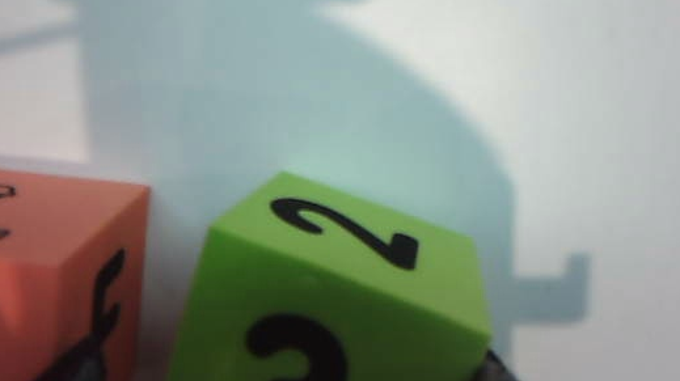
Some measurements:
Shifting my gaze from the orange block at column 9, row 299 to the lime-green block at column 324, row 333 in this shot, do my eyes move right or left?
Right.
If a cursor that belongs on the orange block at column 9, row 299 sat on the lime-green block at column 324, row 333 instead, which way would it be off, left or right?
Right.
